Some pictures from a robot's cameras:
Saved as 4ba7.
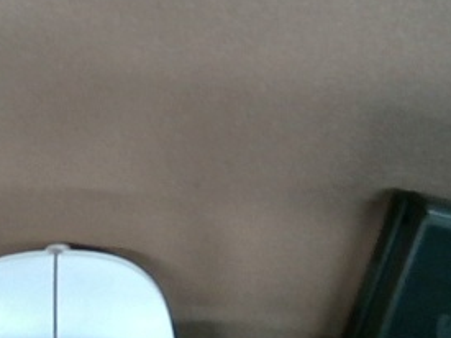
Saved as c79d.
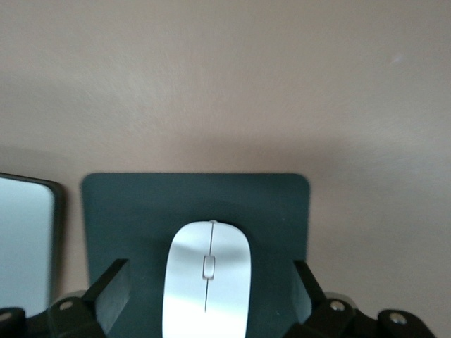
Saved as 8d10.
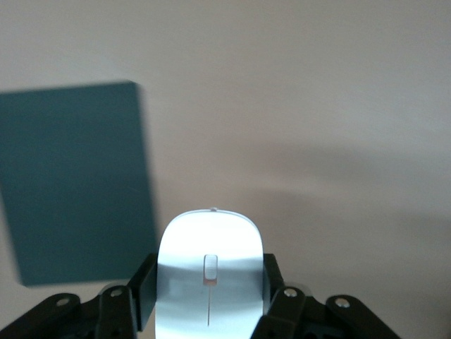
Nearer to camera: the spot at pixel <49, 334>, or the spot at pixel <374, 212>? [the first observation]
spot at pixel <49, 334>
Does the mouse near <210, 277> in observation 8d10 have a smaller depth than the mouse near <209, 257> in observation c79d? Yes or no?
yes
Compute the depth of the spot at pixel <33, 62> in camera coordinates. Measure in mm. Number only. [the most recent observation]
256
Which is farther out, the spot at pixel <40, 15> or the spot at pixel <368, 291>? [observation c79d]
spot at pixel <368, 291>
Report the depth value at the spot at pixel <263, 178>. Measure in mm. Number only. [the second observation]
195
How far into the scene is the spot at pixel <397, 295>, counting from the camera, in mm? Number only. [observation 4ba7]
155
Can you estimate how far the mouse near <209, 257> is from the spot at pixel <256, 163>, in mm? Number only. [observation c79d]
73
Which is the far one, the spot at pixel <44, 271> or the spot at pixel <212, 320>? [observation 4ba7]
spot at pixel <212, 320>
